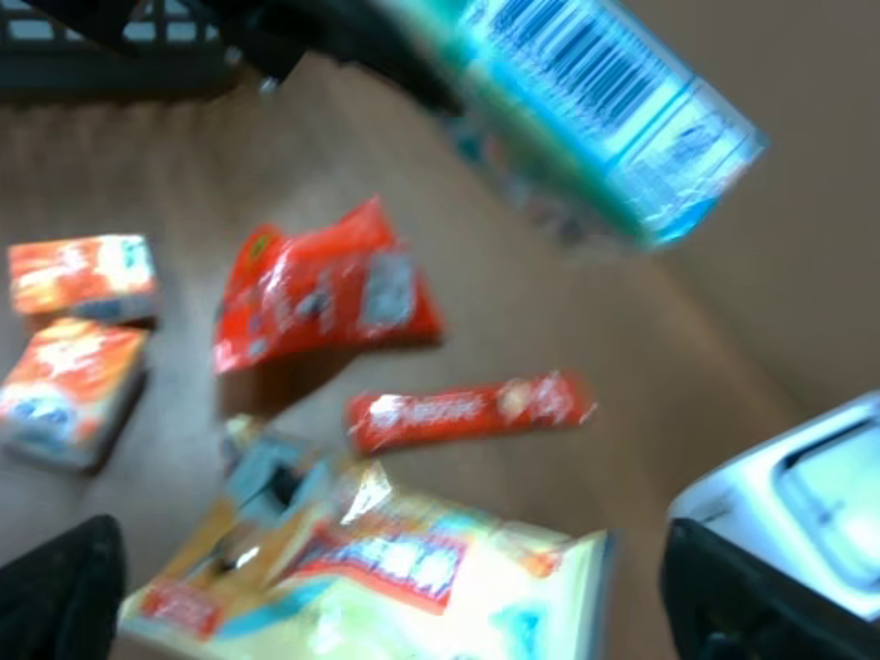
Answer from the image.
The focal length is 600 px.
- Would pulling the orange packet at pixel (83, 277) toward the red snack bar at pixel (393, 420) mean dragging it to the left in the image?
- No.
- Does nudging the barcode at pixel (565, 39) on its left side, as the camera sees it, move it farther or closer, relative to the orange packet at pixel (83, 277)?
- Farther.
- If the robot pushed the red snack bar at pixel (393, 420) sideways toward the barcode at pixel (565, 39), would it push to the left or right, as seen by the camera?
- Right.
